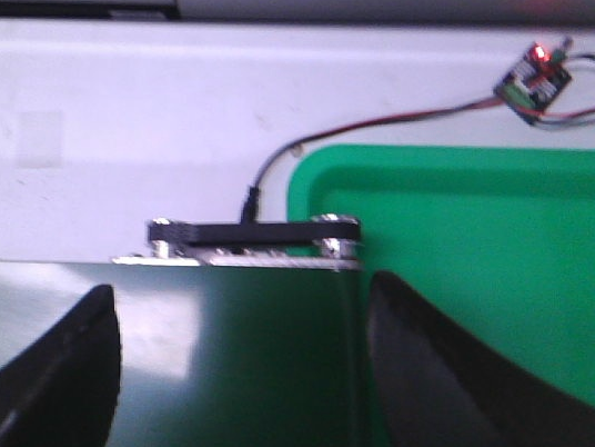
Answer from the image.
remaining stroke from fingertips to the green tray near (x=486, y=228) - 21.3 centimeters.
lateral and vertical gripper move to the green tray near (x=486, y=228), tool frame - Right 15.1 centimeters, down 8.4 centimeters.
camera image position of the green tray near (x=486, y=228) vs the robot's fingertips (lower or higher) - Higher.
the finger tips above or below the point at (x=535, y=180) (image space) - Below.
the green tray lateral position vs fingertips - Right 15.1 centimeters.
